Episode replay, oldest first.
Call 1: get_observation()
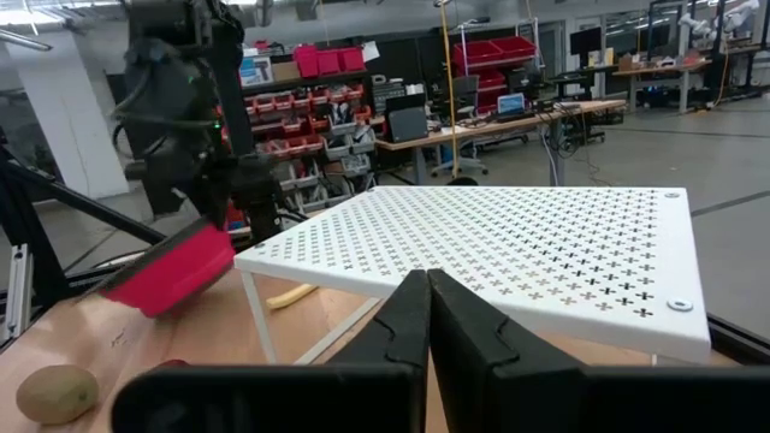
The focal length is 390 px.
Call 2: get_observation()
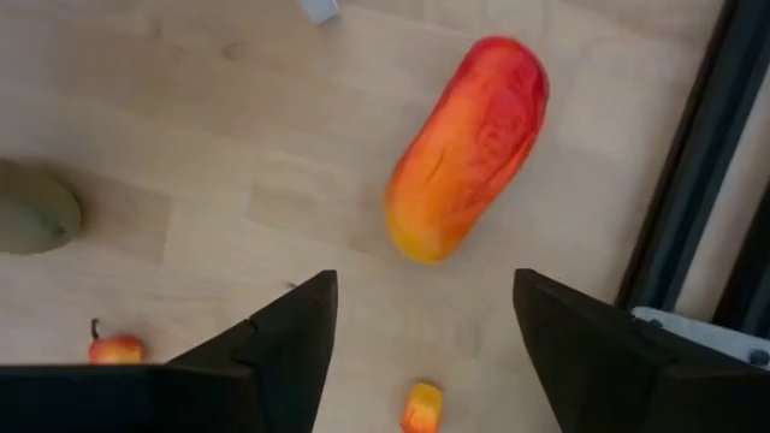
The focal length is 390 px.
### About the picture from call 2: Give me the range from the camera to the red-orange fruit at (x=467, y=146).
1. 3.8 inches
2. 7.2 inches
2

